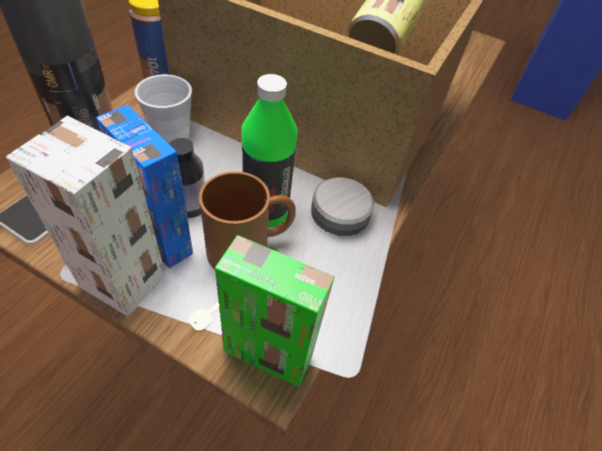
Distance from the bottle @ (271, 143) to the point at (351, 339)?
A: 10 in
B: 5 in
A
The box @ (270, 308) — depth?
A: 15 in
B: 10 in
A
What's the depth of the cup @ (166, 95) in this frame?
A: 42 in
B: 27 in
B
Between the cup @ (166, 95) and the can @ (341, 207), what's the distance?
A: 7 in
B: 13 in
B
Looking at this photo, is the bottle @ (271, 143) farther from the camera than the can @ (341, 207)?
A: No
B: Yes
A
